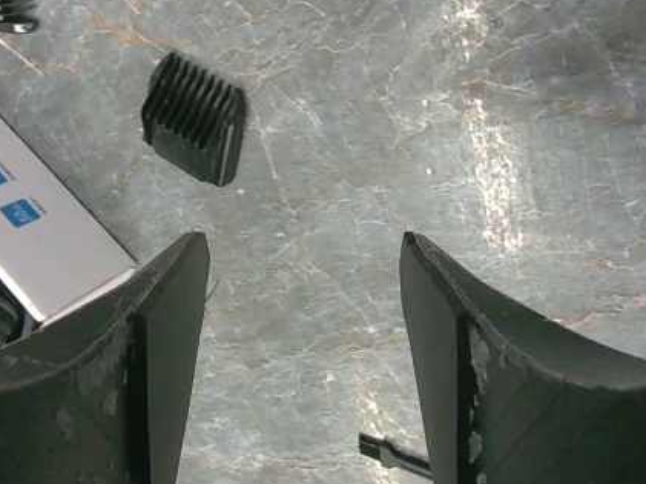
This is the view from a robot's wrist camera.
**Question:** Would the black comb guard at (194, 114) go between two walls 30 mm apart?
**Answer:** No.

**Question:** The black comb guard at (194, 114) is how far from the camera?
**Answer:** 255 mm.

